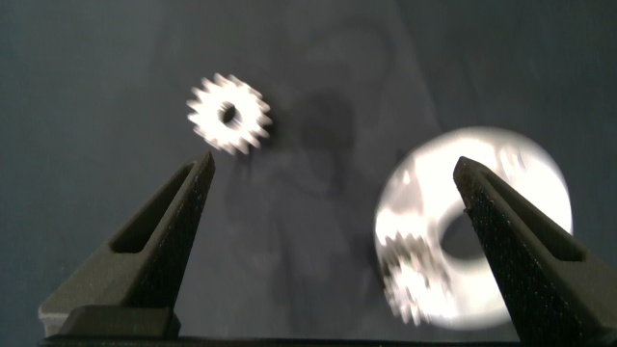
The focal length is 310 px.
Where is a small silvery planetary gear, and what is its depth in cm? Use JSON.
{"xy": [228, 117], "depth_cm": 19.6}
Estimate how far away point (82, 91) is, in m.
0.202
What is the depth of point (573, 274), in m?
0.073
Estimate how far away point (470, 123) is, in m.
0.212
